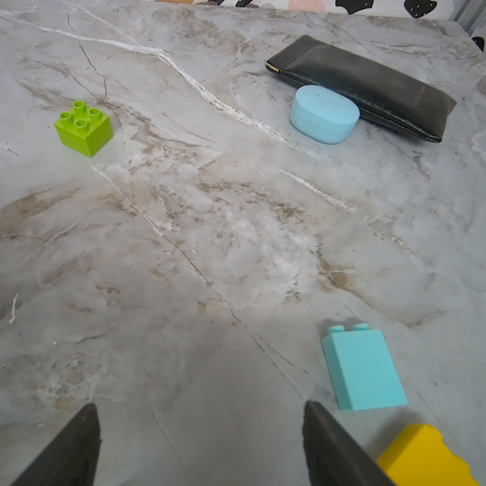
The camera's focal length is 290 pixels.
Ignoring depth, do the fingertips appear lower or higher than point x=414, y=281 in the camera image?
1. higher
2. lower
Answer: 2
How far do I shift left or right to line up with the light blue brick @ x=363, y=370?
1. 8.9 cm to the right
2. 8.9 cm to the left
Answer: 1
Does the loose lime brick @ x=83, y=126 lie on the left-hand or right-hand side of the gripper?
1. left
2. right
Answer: 1
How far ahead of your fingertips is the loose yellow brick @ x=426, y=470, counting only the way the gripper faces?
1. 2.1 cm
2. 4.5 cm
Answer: 1
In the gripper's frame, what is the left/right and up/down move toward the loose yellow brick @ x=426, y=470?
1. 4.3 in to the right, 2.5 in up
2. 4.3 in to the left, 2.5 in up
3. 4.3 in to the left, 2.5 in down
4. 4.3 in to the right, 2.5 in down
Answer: 4
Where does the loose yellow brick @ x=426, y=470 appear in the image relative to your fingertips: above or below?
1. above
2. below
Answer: 2
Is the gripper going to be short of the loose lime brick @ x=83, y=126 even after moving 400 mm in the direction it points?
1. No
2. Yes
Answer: 1
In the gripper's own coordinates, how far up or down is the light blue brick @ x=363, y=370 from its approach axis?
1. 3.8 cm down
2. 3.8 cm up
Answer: 1
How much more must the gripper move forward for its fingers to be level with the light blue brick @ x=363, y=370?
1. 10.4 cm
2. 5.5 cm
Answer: 2
